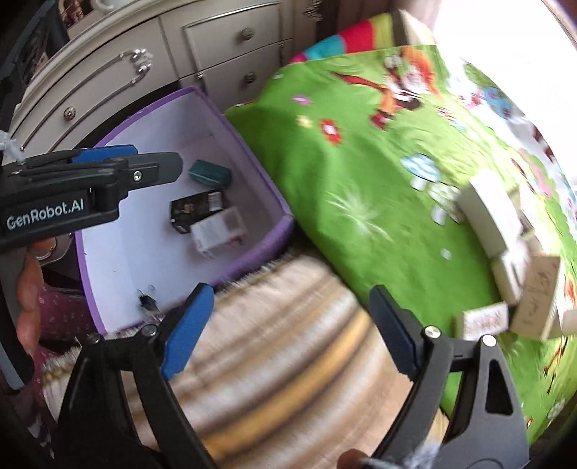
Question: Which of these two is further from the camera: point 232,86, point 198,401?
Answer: Point 232,86

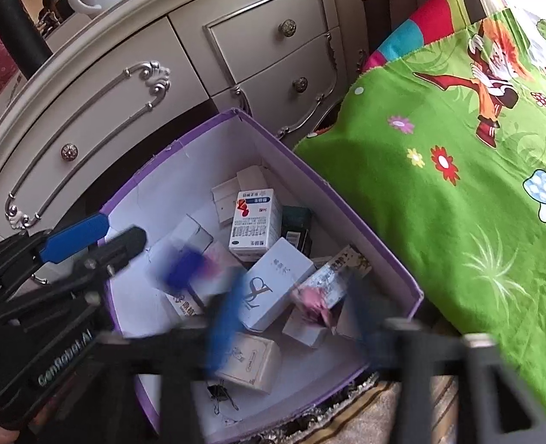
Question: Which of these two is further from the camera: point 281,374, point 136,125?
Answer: Point 136,125

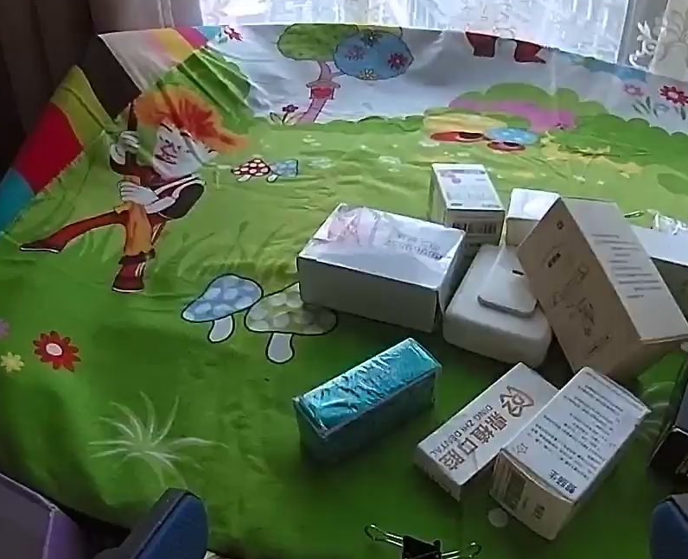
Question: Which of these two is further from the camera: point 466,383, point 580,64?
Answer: Point 580,64

